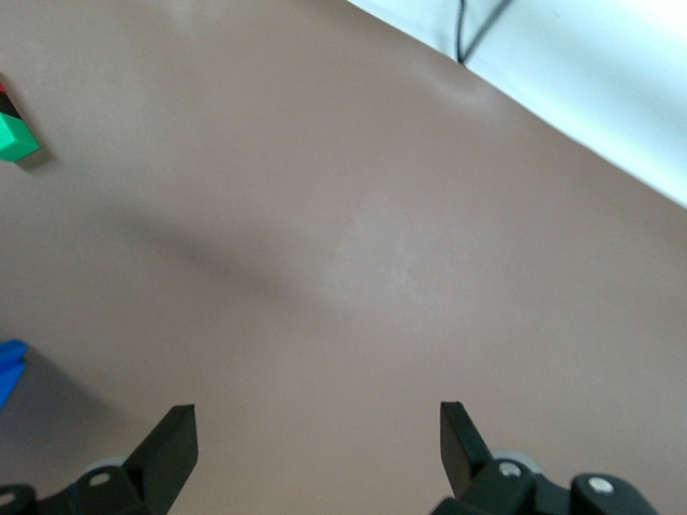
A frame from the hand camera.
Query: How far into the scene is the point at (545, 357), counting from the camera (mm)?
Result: 536 mm
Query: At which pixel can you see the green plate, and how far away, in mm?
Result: I can't tell, because I don't see any green plate.
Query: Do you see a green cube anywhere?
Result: Yes
